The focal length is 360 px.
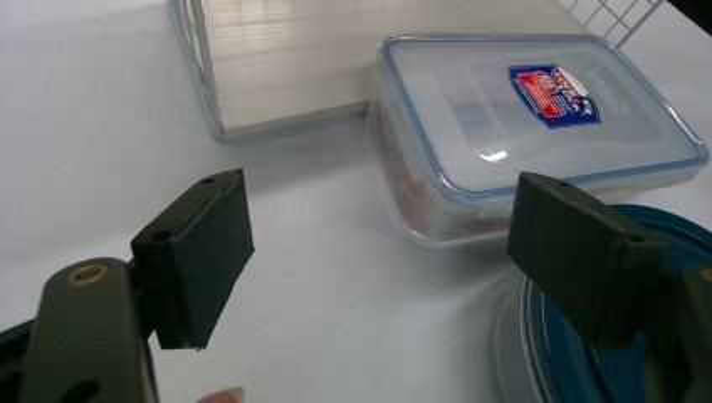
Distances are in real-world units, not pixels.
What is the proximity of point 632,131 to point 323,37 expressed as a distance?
22.4 centimetres

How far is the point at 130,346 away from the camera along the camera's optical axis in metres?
0.05

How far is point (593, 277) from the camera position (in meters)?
0.08

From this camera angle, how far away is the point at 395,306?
205 mm

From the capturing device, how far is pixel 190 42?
25.3cm

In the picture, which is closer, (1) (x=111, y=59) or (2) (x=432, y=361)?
(2) (x=432, y=361)

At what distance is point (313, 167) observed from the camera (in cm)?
24.3

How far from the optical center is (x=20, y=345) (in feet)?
0.20

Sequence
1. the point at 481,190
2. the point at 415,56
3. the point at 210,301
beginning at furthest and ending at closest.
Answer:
1. the point at 415,56
2. the point at 481,190
3. the point at 210,301

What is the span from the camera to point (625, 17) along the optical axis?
45.5cm

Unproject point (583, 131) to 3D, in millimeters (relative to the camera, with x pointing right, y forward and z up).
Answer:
(131, 207, 40)

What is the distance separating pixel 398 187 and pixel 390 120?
0.04 m

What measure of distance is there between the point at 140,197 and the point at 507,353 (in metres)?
0.22

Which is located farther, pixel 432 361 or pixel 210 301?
pixel 432 361

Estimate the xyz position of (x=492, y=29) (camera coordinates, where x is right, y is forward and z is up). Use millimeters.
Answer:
(134, 348, 165)

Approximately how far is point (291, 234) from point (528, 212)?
144 mm

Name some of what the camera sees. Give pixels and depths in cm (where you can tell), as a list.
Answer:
- rectangular clear box (538, 126)
- round dark-lidded container (570, 355): 13.9 cm

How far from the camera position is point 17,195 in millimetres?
193
